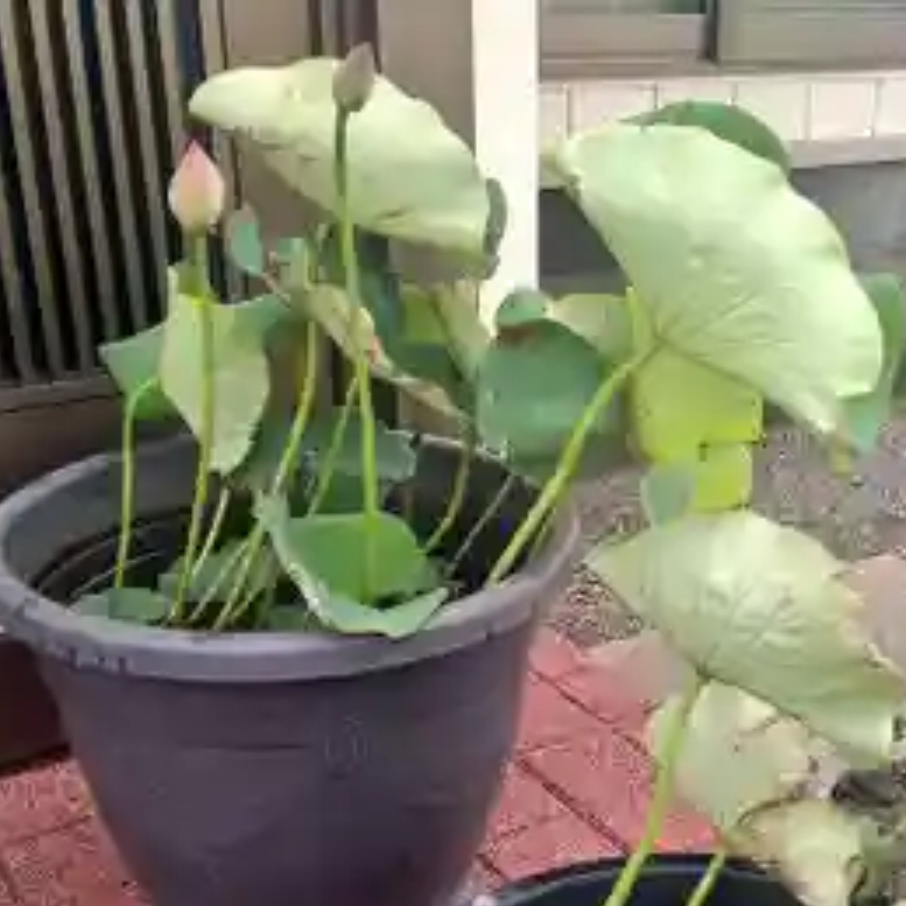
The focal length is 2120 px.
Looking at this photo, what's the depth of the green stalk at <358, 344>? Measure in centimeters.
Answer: Roughly 151 cm.
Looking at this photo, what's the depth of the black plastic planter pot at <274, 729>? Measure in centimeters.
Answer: Roughly 155 cm.
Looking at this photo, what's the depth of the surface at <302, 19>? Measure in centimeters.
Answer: Roughly 191 cm.
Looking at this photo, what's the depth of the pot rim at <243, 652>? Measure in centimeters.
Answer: Roughly 150 cm.
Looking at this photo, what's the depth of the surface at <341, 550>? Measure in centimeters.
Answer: Roughly 158 cm.
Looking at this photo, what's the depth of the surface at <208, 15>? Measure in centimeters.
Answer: Roughly 189 cm.
